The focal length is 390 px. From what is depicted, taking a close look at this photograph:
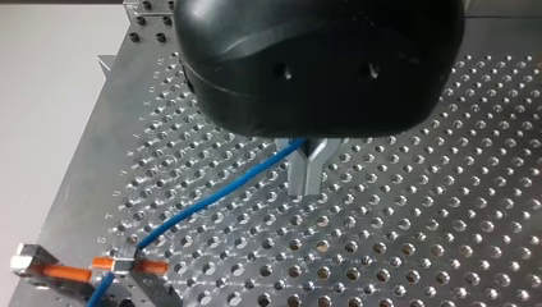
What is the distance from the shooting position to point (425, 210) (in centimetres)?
29.7

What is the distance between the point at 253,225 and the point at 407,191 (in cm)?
12.4

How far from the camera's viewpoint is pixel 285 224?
0.293 metres

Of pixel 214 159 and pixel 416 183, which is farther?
pixel 214 159

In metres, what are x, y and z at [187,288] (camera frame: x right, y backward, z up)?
(-0.060, -0.268, -0.087)

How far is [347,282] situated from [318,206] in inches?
2.39

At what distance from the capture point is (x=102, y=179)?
1.060ft

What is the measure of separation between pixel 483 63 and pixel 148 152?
33.6cm

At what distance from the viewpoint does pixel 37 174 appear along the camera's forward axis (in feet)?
1.124

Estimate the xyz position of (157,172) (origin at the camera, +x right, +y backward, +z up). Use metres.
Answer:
(-0.097, -0.326, -0.008)

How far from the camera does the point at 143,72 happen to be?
399 millimetres

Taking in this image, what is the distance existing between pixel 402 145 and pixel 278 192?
11.6 centimetres

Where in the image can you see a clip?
(122, 264)

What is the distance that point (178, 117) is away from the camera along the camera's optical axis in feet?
1.186

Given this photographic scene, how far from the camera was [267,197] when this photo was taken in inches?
12.25

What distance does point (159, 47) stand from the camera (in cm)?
42.1

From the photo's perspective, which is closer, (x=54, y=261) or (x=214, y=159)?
(x=54, y=261)

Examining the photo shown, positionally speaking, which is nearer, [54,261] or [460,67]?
[54,261]
